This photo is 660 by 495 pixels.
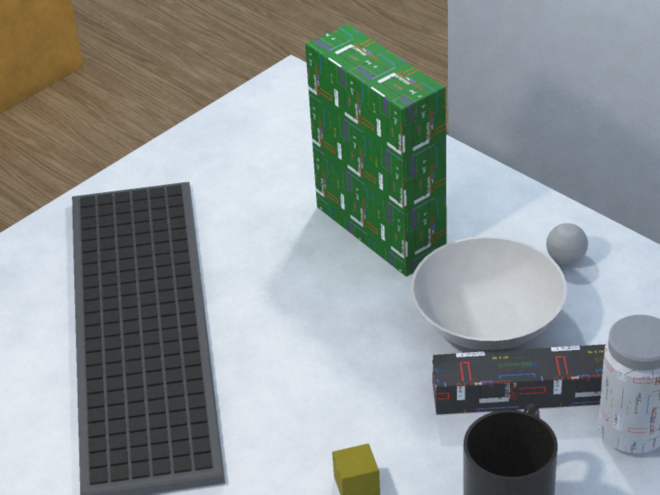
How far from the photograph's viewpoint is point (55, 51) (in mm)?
3553

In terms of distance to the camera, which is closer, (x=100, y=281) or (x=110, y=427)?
(x=110, y=427)

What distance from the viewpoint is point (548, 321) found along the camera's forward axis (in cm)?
153.9

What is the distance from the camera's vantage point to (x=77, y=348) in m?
1.59

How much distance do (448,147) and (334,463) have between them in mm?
508

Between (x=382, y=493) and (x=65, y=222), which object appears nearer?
(x=382, y=493)

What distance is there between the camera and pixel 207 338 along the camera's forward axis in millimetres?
1594

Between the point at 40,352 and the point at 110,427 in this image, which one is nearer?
the point at 110,427

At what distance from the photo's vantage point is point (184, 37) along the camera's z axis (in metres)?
3.71

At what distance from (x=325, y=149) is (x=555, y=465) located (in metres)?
0.47

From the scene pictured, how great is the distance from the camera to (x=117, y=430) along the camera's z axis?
1501 millimetres

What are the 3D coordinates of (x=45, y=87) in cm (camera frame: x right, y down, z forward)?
(-62.9, -35.5, 357.7)

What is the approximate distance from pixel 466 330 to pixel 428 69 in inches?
79.67

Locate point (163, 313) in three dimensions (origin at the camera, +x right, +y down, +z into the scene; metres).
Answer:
(-0.166, 0.066, 1.618)

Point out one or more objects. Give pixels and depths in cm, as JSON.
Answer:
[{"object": "mug", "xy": [510, 454], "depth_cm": 142.6}, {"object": "ball", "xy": [567, 243], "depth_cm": 163.9}]

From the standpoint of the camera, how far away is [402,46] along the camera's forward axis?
363.6 centimetres

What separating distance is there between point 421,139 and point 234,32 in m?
2.20

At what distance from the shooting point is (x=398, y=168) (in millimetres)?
1581
